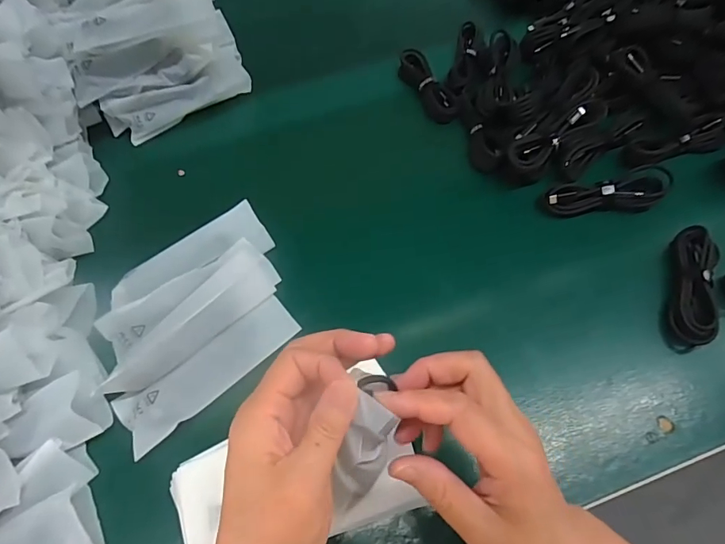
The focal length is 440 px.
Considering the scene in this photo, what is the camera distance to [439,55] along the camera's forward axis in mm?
548

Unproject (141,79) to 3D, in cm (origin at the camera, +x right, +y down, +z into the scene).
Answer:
(-25.5, -22.2, 51.2)

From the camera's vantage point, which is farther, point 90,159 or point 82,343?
point 90,159

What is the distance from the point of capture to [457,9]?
22.04 inches

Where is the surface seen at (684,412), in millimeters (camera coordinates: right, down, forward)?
(254, 111, 350)

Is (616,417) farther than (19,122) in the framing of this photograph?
No

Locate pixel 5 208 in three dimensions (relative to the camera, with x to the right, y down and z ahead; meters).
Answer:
(-0.317, -0.057, 0.395)

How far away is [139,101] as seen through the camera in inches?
20.31

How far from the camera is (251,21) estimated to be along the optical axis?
569 millimetres

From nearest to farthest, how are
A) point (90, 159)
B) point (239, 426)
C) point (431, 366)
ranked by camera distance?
point (239, 426) < point (431, 366) < point (90, 159)

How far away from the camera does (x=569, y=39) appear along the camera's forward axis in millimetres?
503

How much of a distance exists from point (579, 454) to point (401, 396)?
0.194 meters

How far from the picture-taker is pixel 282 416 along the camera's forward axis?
229 mm

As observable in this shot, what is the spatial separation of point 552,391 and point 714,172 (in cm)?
31.1

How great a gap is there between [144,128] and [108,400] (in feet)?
1.029

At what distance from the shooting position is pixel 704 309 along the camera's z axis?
0.369 metres

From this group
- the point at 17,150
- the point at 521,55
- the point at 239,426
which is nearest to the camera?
the point at 239,426

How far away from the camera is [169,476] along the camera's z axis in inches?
13.62

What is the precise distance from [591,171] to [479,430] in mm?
353

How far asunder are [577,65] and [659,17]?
88 millimetres

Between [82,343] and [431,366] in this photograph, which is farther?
[82,343]

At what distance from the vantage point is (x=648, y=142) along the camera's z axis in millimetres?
463

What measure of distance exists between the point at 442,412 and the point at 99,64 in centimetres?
53.1
